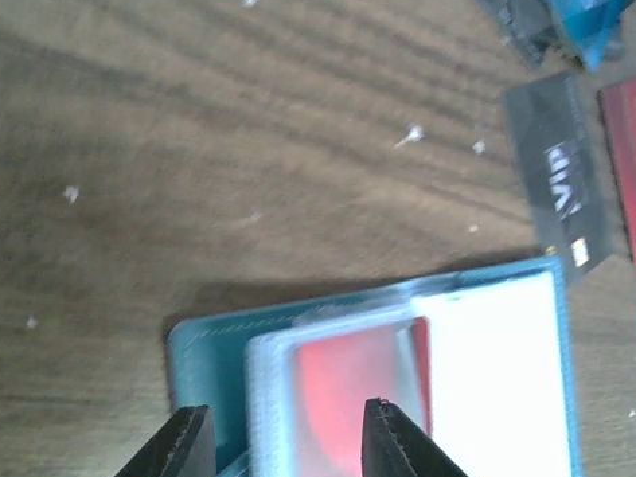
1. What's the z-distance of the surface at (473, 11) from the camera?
20.0 cm.
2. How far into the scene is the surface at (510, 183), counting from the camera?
The camera is 20.8 cm from the surface at (510, 183).
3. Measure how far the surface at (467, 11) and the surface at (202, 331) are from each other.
That's roughly 15.2 cm.
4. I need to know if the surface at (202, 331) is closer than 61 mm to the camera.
no
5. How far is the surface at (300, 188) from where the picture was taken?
I'd estimate 15.2 cm.
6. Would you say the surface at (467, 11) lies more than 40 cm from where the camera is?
no
